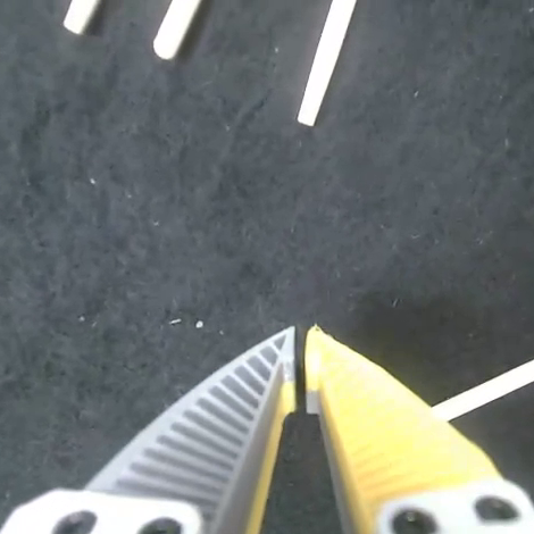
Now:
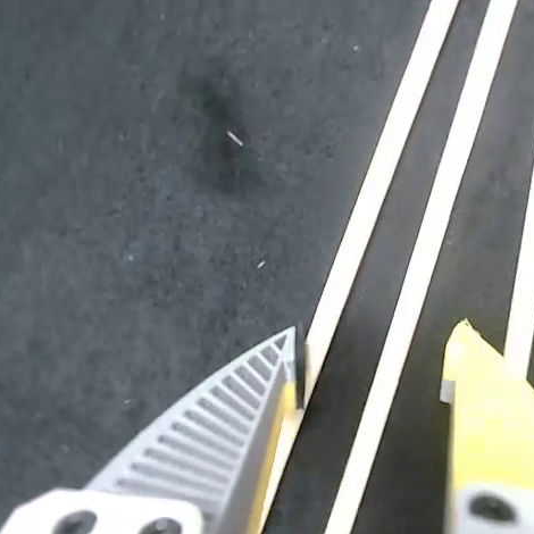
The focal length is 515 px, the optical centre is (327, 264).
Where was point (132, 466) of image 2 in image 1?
on the gripper
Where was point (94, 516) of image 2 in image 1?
on the gripper
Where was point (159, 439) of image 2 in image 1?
on the gripper
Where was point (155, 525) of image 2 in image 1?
on the gripper
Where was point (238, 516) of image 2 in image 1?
on the gripper
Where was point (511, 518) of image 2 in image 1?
on the gripper
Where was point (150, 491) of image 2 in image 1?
on the gripper
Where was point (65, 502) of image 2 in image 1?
on the gripper
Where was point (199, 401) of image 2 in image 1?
on the gripper
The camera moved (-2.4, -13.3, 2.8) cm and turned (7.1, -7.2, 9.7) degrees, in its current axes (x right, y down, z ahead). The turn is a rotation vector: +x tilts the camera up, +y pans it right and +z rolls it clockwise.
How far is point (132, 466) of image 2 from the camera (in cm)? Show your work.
Same point in image 1: it moves with the camera, so can't triangulate
Estimated depth ≈ 8.6 cm
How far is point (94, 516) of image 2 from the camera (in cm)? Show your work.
Same point in image 1: it moves with the camera, so can't triangulate
Estimated depth ≈ 7.2 cm
